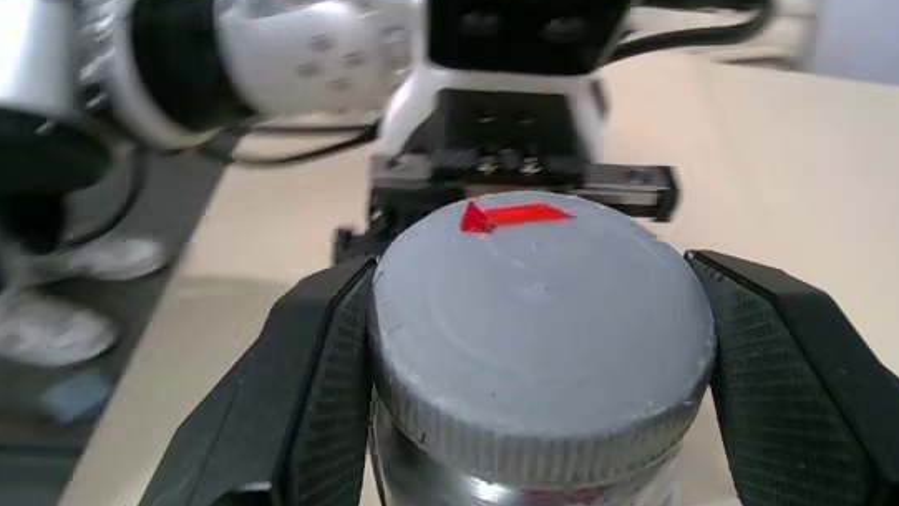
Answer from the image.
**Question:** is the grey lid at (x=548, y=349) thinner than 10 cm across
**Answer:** Yes.

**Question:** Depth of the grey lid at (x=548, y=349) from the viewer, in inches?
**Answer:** The grey lid at (x=548, y=349) has a depth from the camera of 3.2 in.

